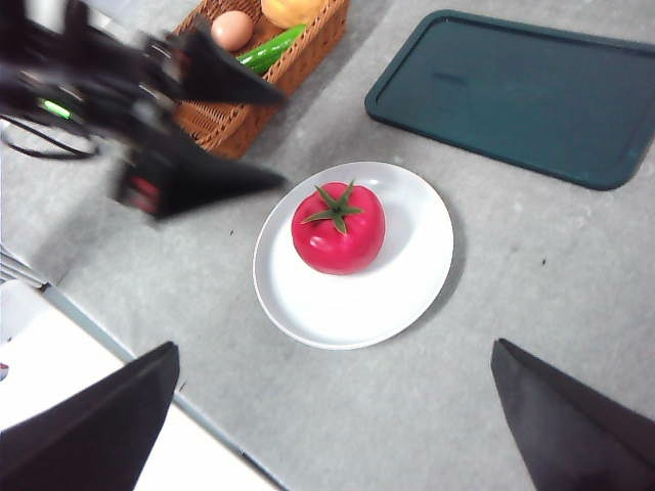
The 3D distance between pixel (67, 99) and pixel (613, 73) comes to 45 cm.
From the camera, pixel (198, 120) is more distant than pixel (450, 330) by 21 cm.
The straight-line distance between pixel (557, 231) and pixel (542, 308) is 7 cm.
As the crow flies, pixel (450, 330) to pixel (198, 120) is 40 cm.
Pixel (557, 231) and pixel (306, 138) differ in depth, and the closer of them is pixel (557, 231).
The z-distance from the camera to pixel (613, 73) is 43 cm.
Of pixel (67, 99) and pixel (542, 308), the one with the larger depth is pixel (542, 308).
